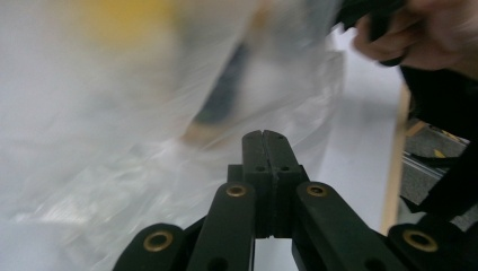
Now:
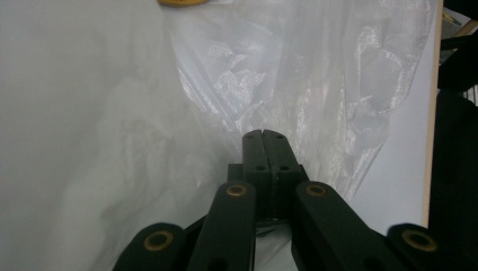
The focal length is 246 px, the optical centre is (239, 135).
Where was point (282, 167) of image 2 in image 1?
on the gripper
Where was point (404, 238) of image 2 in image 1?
on the gripper
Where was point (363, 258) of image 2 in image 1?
on the gripper
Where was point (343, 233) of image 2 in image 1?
on the gripper
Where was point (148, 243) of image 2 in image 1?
on the gripper
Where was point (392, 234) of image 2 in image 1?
on the gripper
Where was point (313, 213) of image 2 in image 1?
on the gripper
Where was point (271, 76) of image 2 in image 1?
hidden
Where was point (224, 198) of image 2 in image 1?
on the gripper
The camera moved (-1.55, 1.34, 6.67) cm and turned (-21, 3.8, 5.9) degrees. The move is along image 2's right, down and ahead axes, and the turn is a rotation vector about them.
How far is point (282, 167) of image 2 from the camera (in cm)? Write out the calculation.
In image 1: it moves with the camera, so can't triangulate
Depth ~ 8.2 cm
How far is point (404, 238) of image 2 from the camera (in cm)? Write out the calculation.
In image 1: it moves with the camera, so can't triangulate
Depth ~ 5.6 cm
